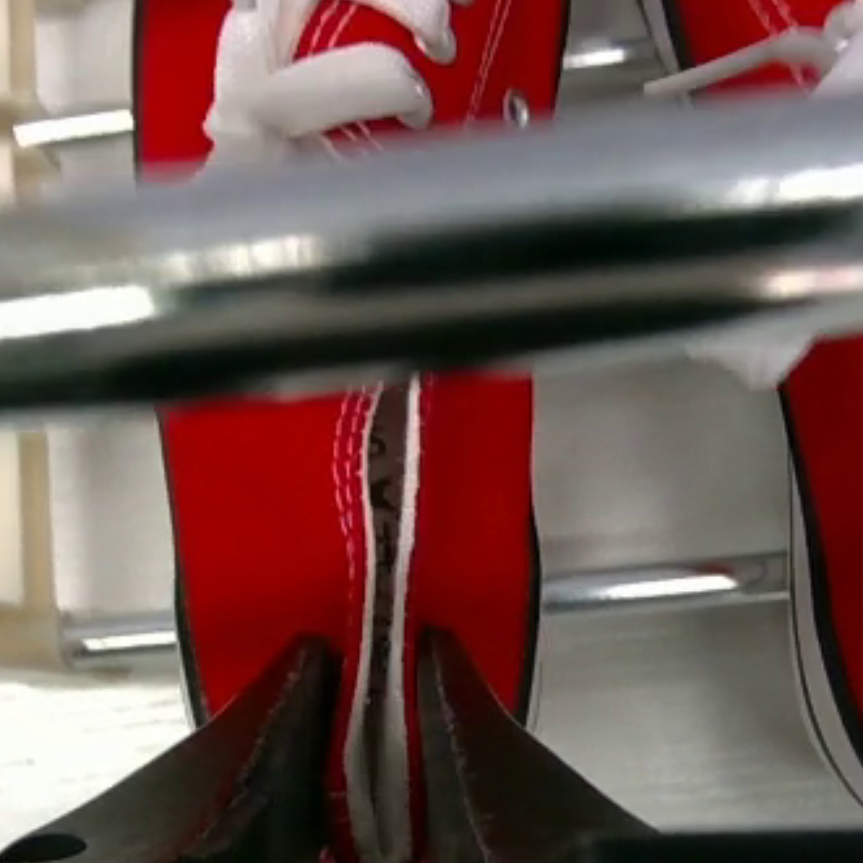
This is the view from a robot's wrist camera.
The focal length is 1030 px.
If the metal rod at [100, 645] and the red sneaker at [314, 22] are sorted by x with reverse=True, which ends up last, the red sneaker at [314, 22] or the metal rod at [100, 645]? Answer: the metal rod
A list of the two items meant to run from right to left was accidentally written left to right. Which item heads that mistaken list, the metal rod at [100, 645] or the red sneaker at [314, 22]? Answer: the metal rod
